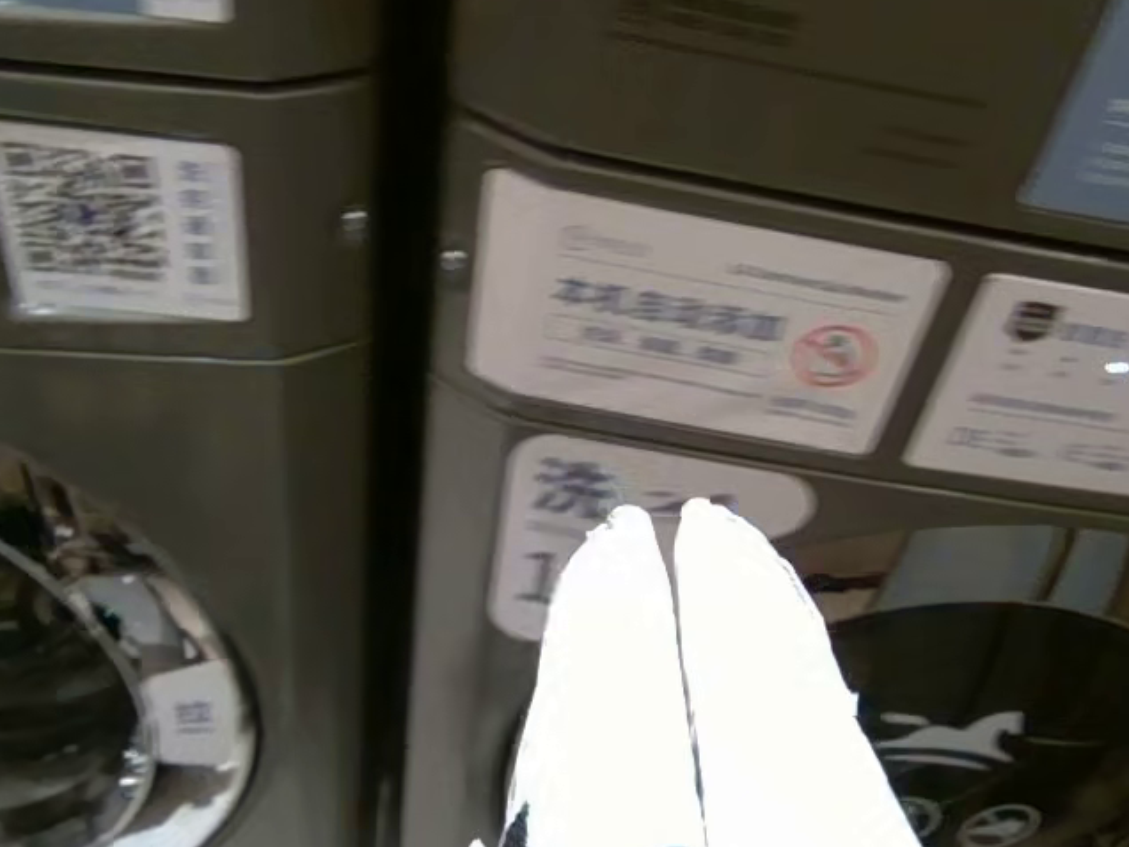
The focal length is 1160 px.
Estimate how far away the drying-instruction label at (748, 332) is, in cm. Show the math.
Physical size ≈ 19.0 cm
Edge pixels: (480, 275), (907, 366)
Size in pixels = sqrt((907 - 480)^2 + (366 - 275)^2) = 437 px
Depth = focal length * physical size / size in pixels = 1160 * 19.0 / 437 = 50.4 cm
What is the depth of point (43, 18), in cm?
42.4
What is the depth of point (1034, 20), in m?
0.398
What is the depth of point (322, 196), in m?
0.498
